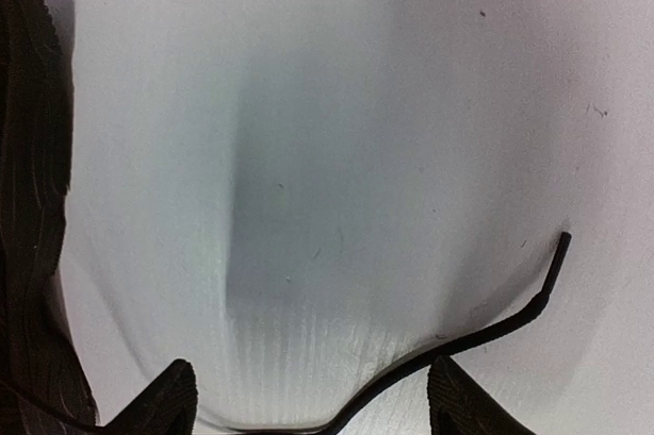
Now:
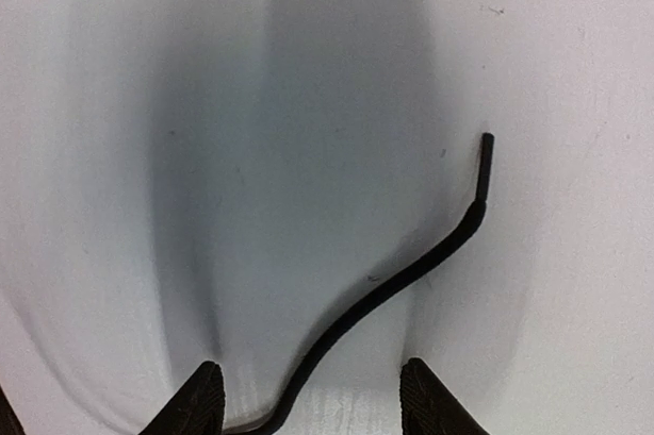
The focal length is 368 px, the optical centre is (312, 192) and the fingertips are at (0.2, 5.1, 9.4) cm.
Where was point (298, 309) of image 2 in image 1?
[371, 350]
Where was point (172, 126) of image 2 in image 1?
[279, 180]
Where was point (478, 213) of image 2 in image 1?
[540, 304]
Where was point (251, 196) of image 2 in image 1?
[348, 253]
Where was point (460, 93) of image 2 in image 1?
[551, 191]
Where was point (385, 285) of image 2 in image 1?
[449, 344]
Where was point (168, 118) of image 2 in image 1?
[277, 172]
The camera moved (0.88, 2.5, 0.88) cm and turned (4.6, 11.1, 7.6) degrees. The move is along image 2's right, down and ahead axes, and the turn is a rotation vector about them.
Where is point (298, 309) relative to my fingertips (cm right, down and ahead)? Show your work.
Match in image 1: (371, 350)
Lens distortion: too large to triangulate
Estimated depth ≈ 9.7 cm
Right of the camera = (x − centre x) × depth ÷ focal length = (298 − 312) × 9.7 ÷ 368 = -0.4 cm
Down from the camera = (y − centre y) × depth ÷ focal length = (309 − 192) × 9.7 ÷ 368 = 3.1 cm
From the fingertips = (right, down, depth) − fingertips = (-0.4, 3.1, 9.7) − (0.2, 5.1, 9.4) = (-0.6, -2.0, 0.3) cm
Is that point where the fingertips would close? maybe
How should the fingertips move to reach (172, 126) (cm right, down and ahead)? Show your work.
Match in image 1: (279, 180)
Lens distortion: small
With the camera's turn undone = (279, 180) rotated by (-4.6, -11.1, -7.6) degrees = (206, 219)
Parallax in y = 219 − 126 = 93 px
Pixels from centre = 219 − 192 = 27 px
Depth = (focal length × move down − pixels from centre × move ahead) ÷ parallax = (368 × 2.5 − 27 × 0.88) ÷ 93 = (920 − 23.76) ÷ 93 = 896.24 ÷ 93 = 9.6 cm
Right of the camera ≈ -3.9 cm
Down from the camera ≈ -1.8 cm
From the fingertips = (right, down, depth) − fingertips = (-3.9, -1.8, 9.6) − (0.2, 5.1, 9.4) = (-4.1, -6.9, 0.2) cm
Is that point where the fingertips would close? no
